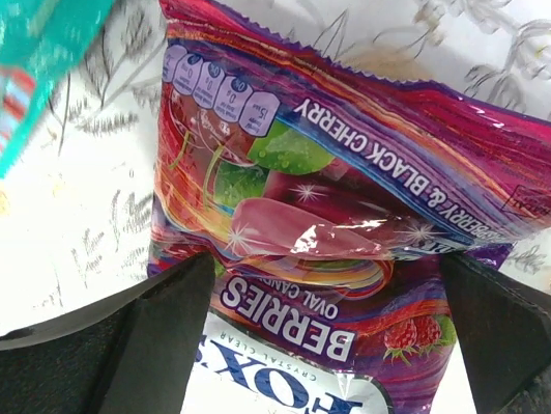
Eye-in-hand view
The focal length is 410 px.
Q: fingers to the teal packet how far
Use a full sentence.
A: Measured from the fingertips, the teal packet is 11.6 centimetres away.
